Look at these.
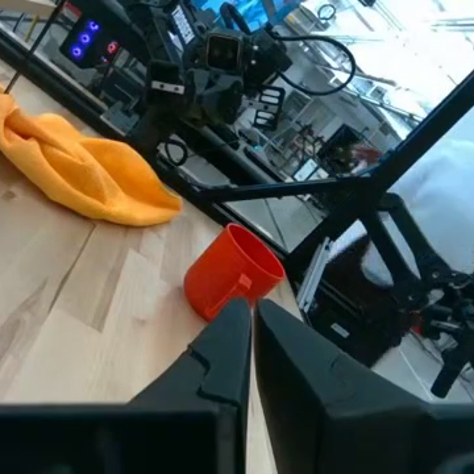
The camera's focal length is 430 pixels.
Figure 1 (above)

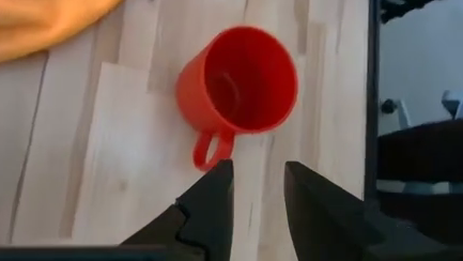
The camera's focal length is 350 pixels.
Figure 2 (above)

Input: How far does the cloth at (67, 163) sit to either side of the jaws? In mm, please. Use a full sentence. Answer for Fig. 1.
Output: The off-center distance of the cloth at (67, 163) from the gripper centerline is 161 mm left.
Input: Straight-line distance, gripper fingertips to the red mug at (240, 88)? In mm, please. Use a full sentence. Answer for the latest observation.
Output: From the end effector fingertips to the red mug at (240, 88) it is 258 mm.
